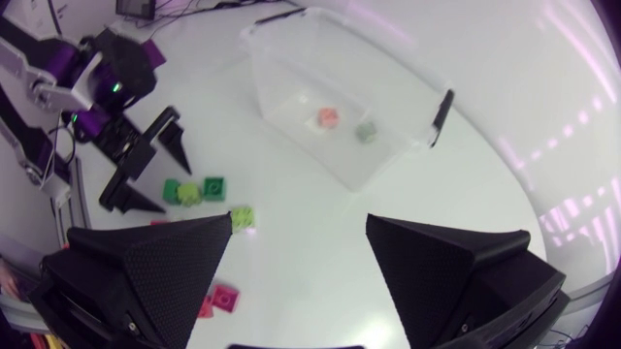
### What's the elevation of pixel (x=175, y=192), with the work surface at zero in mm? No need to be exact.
around 28 millimetres

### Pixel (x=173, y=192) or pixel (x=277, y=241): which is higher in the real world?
pixel (x=173, y=192)

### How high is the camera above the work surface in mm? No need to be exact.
around 318 millimetres

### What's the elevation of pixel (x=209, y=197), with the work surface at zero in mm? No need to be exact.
around 15 millimetres

